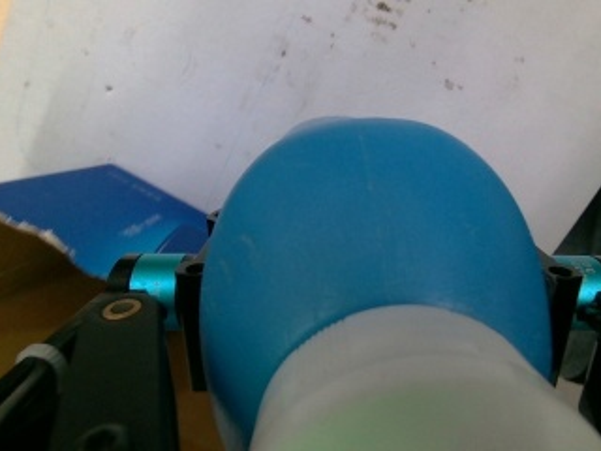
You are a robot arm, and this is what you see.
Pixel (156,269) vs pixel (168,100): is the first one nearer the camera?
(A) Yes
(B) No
(A) Yes
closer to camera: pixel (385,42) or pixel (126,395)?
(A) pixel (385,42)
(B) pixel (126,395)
(B) pixel (126,395)
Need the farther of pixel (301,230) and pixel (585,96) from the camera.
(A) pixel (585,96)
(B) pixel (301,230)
(A) pixel (585,96)
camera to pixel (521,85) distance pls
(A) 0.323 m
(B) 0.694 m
(A) 0.323 m
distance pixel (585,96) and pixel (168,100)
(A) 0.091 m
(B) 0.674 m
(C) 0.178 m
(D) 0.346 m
(D) 0.346 m
